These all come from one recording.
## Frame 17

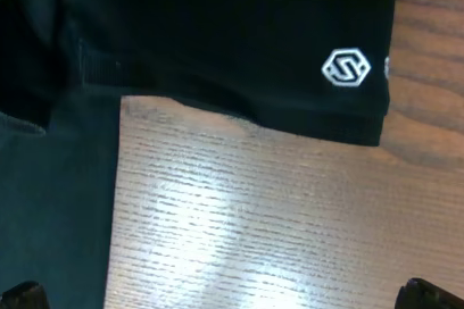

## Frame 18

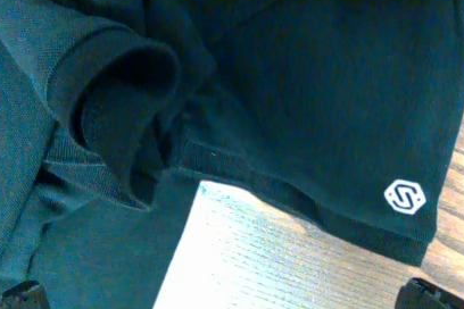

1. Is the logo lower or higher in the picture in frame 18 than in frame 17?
lower
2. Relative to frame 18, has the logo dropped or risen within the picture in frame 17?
risen
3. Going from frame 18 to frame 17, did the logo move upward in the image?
yes
